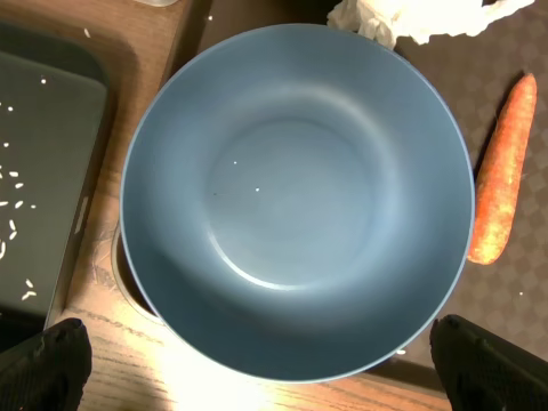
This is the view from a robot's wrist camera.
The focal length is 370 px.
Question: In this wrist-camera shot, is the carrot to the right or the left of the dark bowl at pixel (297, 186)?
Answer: right

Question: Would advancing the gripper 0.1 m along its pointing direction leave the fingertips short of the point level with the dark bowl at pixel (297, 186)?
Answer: Yes.

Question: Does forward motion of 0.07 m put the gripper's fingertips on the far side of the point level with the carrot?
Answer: No.

